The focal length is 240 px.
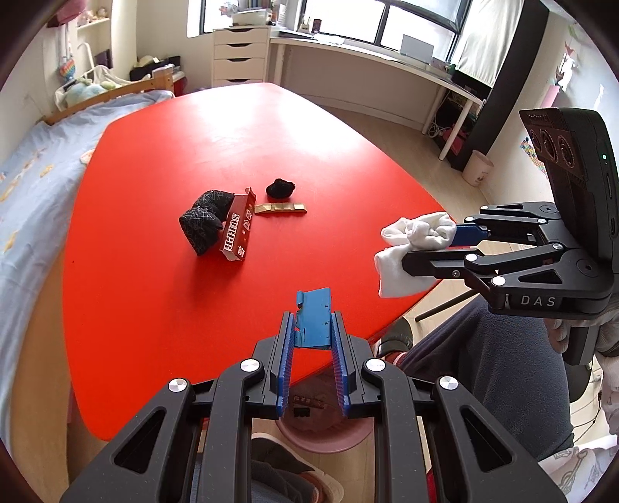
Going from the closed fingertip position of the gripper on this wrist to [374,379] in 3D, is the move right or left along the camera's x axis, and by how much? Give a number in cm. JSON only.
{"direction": "right", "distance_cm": 2.2}

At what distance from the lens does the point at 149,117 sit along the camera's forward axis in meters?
0.39

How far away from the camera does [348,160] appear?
34.8cm

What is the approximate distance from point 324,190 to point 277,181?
0.213 feet

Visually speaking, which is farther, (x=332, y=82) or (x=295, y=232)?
(x=332, y=82)

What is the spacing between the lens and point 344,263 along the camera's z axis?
235 mm

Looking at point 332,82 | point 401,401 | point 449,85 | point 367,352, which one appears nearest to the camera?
point 401,401

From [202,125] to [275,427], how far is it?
0.71 meters

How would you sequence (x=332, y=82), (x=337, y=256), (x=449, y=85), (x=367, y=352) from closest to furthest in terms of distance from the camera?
(x=367, y=352) < (x=337, y=256) < (x=449, y=85) < (x=332, y=82)

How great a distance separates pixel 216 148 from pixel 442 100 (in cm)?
208.1

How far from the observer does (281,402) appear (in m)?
0.07

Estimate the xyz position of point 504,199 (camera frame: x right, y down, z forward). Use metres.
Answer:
(1.309, -0.425, 1.185)

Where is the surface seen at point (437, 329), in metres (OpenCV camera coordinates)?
(0.242, 0.131, 0.400)

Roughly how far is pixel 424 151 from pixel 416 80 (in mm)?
664

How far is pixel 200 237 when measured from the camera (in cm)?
20.0

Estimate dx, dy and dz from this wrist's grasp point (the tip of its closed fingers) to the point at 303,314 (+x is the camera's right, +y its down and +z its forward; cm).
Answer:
(-0.4, -0.6, -0.4)

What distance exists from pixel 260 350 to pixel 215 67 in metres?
1.59

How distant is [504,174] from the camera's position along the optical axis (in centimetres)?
115.7

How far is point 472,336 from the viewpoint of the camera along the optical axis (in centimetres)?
26.9

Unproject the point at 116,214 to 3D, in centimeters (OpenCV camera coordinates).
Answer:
(-25.3, -6.2, 22.6)

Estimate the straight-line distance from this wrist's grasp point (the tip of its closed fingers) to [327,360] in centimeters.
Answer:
6.6

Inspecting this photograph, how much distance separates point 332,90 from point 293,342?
6.844 feet

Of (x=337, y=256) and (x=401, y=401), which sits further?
(x=337, y=256)

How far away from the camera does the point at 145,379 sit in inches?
5.53

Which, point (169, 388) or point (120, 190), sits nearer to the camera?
point (169, 388)

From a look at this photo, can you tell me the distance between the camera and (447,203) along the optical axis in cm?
119.9

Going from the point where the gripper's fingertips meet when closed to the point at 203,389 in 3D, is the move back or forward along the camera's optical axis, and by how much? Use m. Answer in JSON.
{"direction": "back", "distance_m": 0.060}
